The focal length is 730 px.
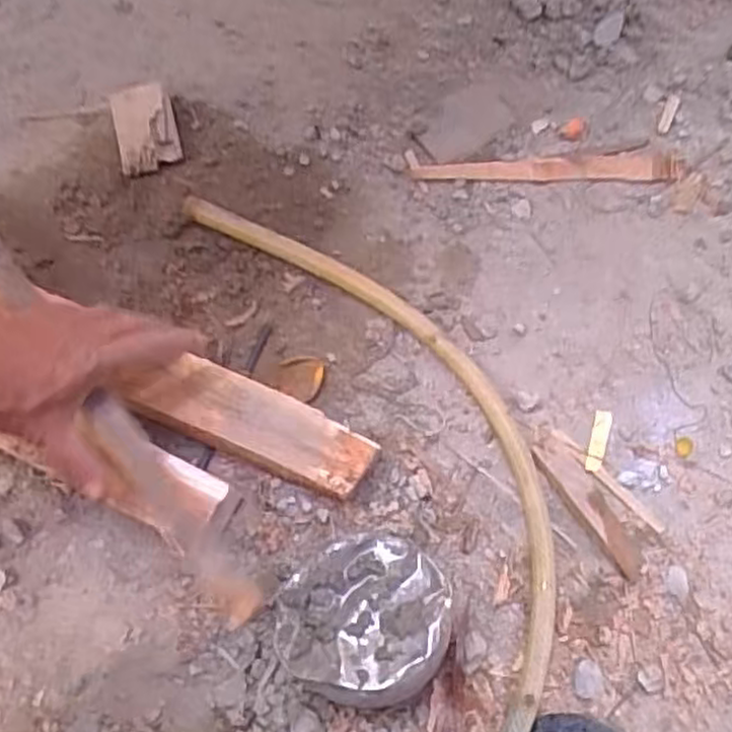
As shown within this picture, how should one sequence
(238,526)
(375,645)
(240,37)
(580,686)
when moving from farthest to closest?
(240,37)
(238,526)
(580,686)
(375,645)

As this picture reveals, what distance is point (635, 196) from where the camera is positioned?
73.9 centimetres

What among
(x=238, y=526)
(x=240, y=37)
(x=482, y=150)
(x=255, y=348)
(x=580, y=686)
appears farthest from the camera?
(x=240, y=37)

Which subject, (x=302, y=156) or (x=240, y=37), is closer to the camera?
(x=302, y=156)

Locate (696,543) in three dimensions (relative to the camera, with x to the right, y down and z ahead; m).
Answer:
(0.276, 0.147, 0.572)

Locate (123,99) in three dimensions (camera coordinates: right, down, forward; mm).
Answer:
(-237, -258, 833)

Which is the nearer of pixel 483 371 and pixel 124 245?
pixel 483 371

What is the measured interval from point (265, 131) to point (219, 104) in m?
0.059

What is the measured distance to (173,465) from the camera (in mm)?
596

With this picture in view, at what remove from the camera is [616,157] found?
761mm

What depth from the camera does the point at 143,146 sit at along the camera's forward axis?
0.800 meters

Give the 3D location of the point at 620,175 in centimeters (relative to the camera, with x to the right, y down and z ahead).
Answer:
(25.8, -18.8, 75.1)

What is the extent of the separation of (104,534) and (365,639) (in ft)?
0.859

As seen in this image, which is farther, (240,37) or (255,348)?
(240,37)

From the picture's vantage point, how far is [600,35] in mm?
819

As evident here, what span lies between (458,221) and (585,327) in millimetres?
166

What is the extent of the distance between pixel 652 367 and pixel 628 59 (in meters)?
0.361

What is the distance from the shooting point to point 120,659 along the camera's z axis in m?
0.572

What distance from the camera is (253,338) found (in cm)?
70.9

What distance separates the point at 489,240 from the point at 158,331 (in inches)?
12.57

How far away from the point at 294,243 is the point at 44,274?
0.232 metres

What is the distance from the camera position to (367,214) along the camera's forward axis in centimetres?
75.9

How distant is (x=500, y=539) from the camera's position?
590 millimetres
